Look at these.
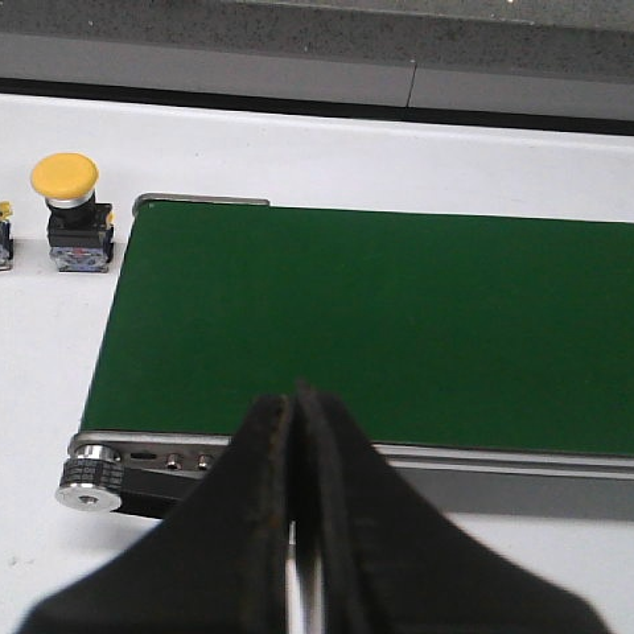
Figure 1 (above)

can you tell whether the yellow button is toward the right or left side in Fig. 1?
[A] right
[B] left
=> B
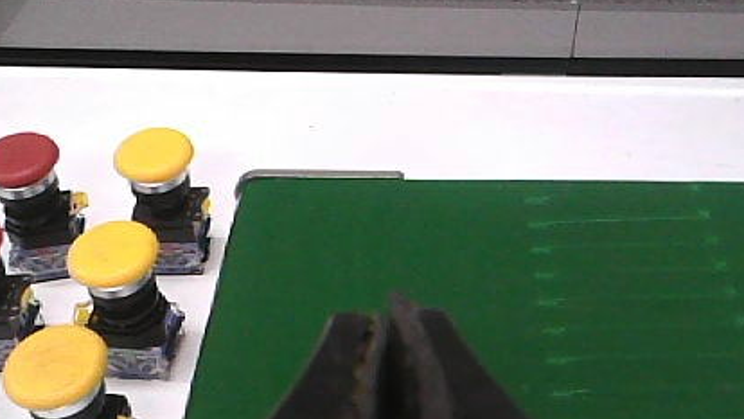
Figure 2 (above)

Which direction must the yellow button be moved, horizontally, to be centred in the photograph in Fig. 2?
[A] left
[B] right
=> B
